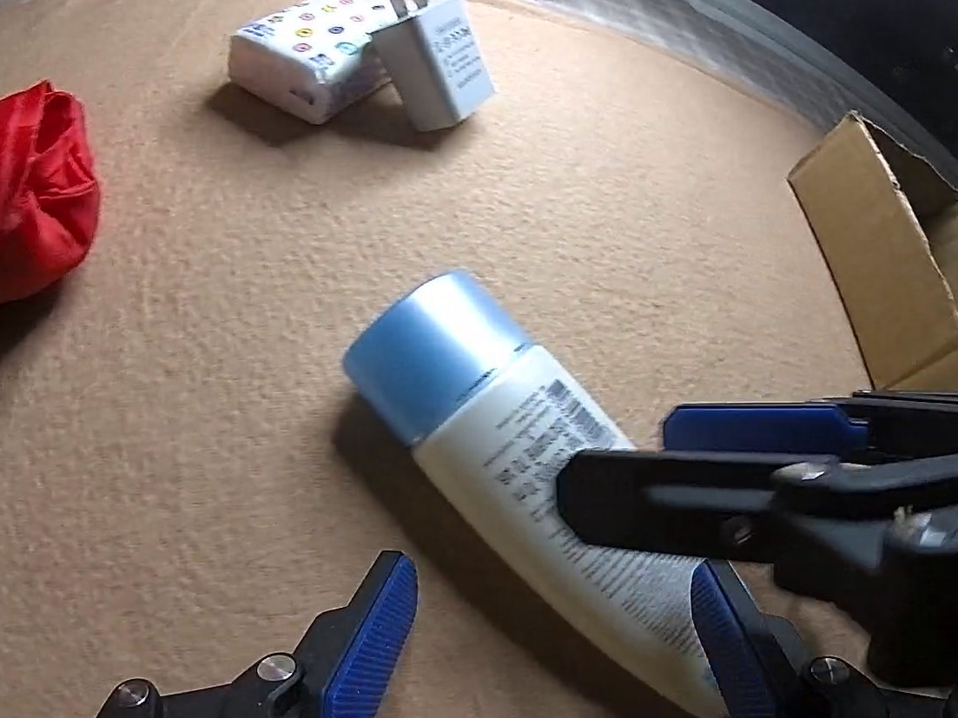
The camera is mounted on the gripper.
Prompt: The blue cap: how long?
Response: Probably 3.9 centimeters.

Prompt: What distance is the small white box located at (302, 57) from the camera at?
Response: Somewhere near 14.1 centimeters.

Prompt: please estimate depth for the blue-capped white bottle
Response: It's 11.5 centimeters away.

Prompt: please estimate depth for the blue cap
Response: 11.6 centimeters.

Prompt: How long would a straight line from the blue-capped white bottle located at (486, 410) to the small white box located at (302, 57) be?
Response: Roughly 14.7 centimeters in a straight line.

